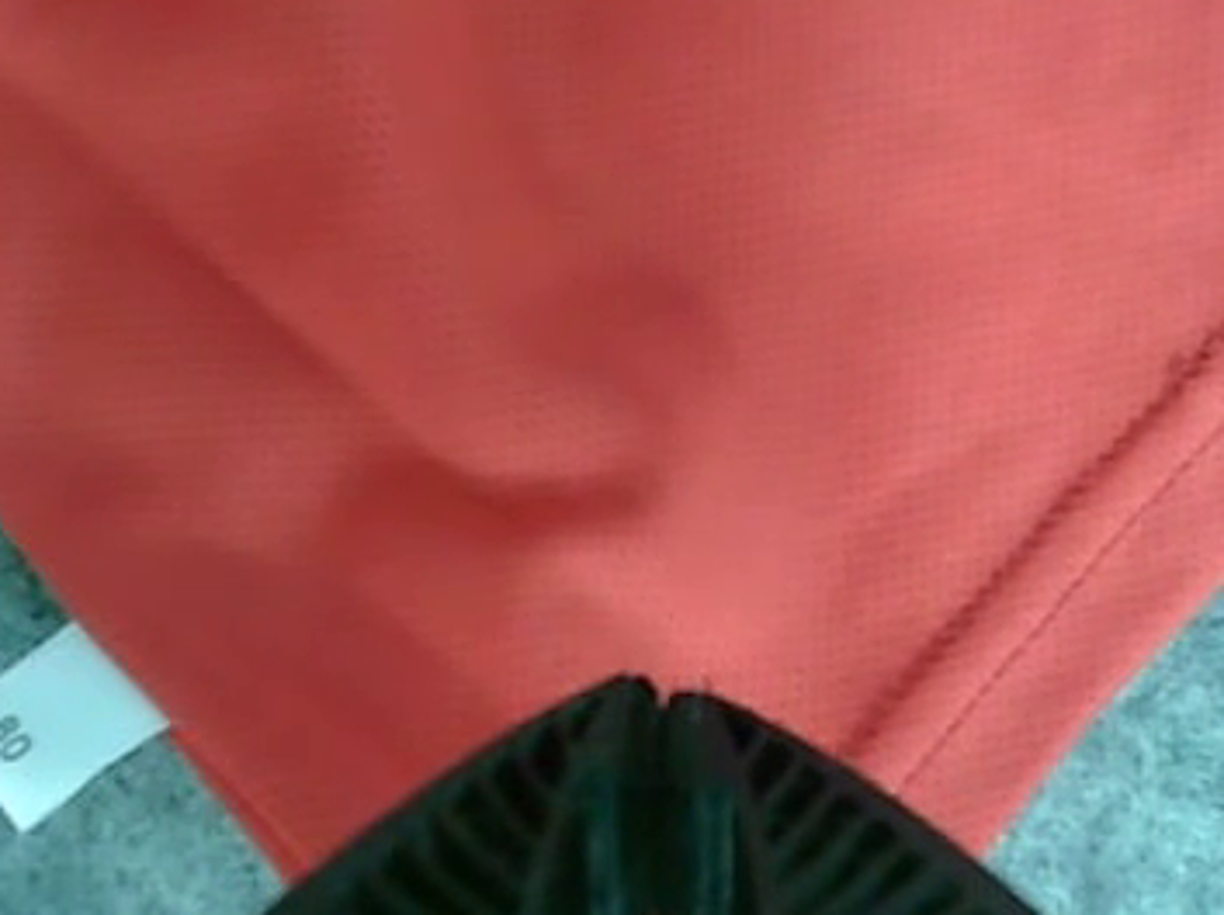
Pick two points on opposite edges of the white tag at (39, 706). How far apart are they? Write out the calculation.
Real size ≈ 1.4 cm
Opposite edges: (11, 669), (91, 777)
Size in pixels = sqrt((91 - 11)^2 + (777 - 669)^2) = 134 px
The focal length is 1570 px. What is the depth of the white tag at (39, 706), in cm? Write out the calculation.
Distance = focal length * real size / size in pixels = 1570 * 1.4 / 134 = 16.4 cm
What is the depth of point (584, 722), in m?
0.119
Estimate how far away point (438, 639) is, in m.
0.152
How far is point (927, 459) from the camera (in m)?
0.156
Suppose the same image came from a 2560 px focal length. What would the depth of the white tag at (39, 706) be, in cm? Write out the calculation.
Distance = focal length * real size / size in pixels = 2560 * 1.4 / 134 = 26.7 cm
